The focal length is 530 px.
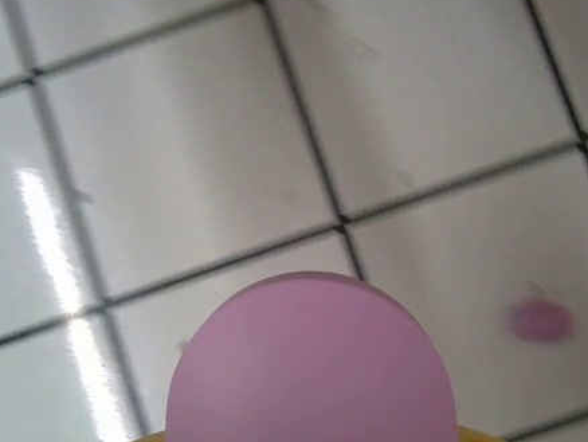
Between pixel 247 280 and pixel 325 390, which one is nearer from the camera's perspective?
pixel 325 390

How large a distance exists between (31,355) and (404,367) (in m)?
0.19

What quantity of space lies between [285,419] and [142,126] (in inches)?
6.87

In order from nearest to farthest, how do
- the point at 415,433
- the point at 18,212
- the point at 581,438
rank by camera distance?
the point at 415,433
the point at 581,438
the point at 18,212

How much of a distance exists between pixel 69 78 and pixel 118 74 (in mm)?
21

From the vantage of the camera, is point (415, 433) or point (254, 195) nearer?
point (415, 433)

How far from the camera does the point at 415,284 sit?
0.20m

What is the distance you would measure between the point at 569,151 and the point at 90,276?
0.643 feet

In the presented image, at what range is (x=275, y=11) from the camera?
0.22 meters

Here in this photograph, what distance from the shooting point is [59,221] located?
0.21 m

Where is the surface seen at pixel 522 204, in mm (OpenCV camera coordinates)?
(89, -6, 206)

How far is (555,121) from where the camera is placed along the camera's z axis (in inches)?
8.28

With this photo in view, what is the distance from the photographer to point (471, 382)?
0.20 m

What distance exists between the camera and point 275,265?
0.683 feet

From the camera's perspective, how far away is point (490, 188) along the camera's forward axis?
208 millimetres

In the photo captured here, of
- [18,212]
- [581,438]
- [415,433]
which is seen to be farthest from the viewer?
[18,212]

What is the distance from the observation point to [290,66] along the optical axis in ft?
0.72

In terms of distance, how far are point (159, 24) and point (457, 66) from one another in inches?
4.80

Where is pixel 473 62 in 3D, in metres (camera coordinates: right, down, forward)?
(0.071, -0.063, 0.215)

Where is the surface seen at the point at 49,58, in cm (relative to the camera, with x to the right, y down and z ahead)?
(-10.1, -6.7, 22.5)

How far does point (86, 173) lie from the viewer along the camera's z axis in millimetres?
217

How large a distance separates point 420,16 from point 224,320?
7.34 inches

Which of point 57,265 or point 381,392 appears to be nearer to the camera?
point 381,392
